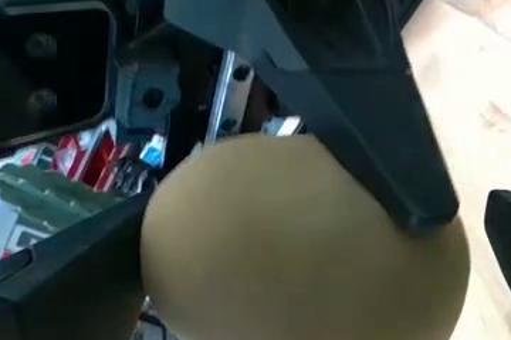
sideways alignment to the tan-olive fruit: 0.8 cm left
